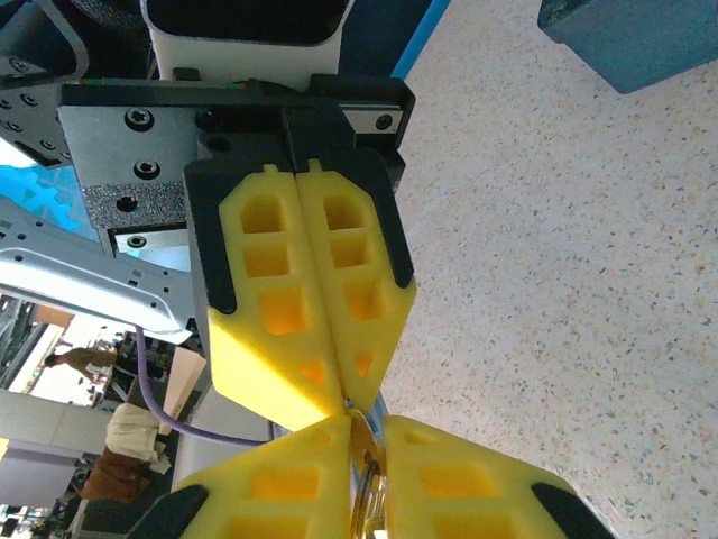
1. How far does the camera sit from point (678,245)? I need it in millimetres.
210 mm
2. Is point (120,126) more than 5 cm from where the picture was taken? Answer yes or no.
yes
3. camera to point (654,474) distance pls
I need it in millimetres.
184 mm
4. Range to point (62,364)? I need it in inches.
157.7 in
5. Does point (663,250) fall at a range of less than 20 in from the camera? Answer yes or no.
yes
